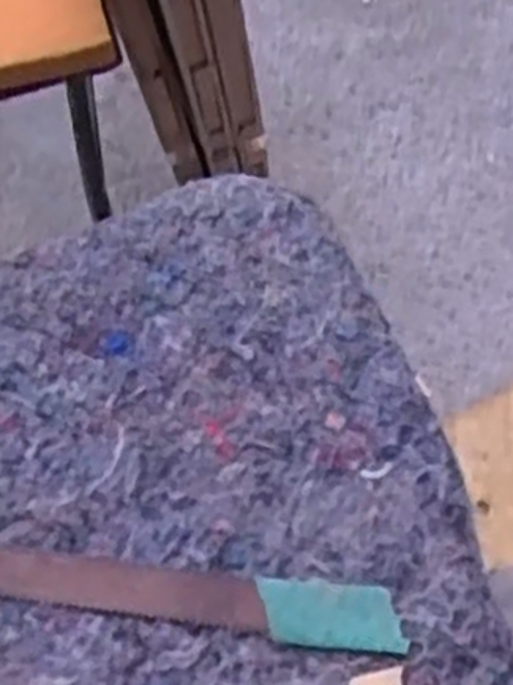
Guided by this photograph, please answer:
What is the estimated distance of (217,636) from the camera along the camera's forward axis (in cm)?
44.2

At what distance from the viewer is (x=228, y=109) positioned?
1092mm

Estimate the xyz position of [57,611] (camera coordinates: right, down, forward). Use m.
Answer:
(-0.080, 0.107, 0.439)

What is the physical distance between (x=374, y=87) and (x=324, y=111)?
77 millimetres

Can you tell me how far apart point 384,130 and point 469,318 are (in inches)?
10.43

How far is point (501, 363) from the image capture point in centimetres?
121.6

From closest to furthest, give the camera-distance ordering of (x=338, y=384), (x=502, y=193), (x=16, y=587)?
(x=16, y=587), (x=338, y=384), (x=502, y=193)

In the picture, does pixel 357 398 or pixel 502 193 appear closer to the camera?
pixel 357 398

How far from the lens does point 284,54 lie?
4.442ft

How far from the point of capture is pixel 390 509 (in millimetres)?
467

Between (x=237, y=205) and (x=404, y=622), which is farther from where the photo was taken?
(x=237, y=205)

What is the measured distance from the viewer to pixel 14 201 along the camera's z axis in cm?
120.7

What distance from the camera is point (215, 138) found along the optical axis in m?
1.136

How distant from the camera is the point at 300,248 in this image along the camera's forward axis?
508 millimetres

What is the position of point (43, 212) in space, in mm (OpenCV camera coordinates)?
(-241, -147, 1210)

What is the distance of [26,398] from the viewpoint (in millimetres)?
470

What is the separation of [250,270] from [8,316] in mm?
112

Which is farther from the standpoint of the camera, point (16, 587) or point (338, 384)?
point (338, 384)

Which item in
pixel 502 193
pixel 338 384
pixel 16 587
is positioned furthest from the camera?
pixel 502 193

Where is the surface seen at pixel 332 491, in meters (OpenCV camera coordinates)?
(0.032, 0.063, 0.467)

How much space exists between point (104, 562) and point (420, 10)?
1.137 metres

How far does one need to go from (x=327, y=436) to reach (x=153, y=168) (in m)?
0.812

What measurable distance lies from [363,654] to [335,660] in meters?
0.012
